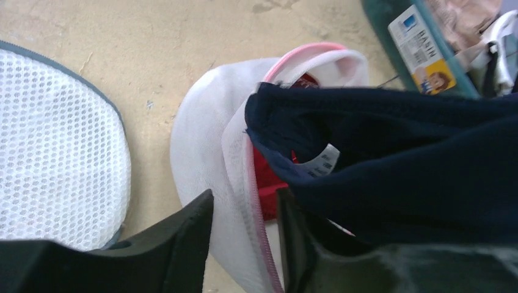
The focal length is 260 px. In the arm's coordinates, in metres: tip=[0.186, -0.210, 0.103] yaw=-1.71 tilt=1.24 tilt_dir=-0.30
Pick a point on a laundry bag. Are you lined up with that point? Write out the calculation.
Laundry bag: pixel (236, 170)
Spot straight below the gripper: (249, 193)
Error right in the picture ~ -0.011 m
Error up in the picture ~ 0.009 m
Picture right, in the arm's axes = (cos(yaw), sin(yaw)) = (cos(-1.71), sin(-1.71)) = (-0.139, -0.990)
Picture up, in the arm's axes = (-sin(yaw), cos(yaw)) = (0.990, -0.139)
Move = error right * picture right + error up * picture up = -0.011 * (-0.139, -0.990) + 0.009 * (0.990, -0.139) = (0.010, 0.010) m
Target = tip + move = (0.186, -0.210) + (0.010, 0.010) = (0.196, -0.200) m
Distance to move = sqrt(0.010**2 + 0.010**2) = 0.014 m
Lined up (within 0.02 m)? 0.014 < 0.02, so yes
